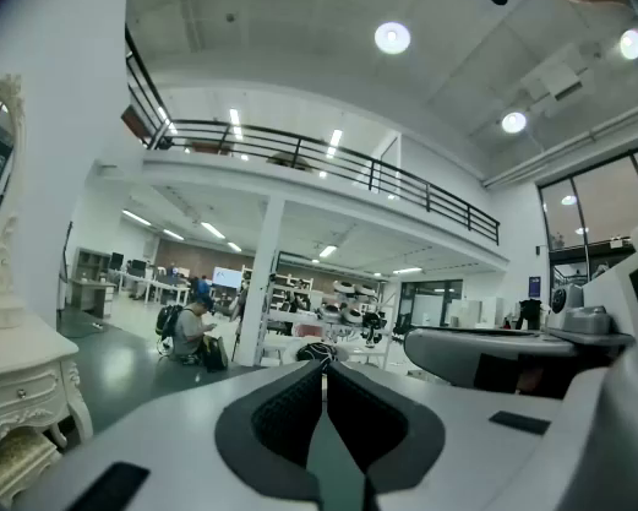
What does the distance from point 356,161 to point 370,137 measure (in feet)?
4.67

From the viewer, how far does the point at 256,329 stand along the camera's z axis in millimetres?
2139

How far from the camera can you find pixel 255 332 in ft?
6.99

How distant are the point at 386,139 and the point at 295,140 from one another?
2.13 meters

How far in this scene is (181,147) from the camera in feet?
8.09

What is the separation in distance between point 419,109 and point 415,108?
3.44 inches

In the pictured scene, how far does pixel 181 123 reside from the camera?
7.896ft

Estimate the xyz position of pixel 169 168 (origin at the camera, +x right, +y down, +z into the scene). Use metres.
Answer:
(-2.169, -1.307, 2.185)

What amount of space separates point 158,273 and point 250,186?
4.04 m

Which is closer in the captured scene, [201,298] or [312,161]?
[201,298]

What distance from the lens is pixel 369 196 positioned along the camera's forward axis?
2544mm

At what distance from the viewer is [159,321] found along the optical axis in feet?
5.51

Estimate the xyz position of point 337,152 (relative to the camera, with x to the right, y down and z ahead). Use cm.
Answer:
(30.1, -174.4, 293.7)

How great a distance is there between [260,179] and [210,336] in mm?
2111

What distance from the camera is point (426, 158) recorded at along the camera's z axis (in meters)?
3.28

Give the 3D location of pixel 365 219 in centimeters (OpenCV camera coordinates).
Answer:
(66.4, -51.6, 260.2)

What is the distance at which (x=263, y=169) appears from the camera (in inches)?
91.98

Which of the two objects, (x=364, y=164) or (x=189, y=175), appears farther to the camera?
(x=364, y=164)

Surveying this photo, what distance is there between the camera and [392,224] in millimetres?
2661

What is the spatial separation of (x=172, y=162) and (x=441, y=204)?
4.39 m
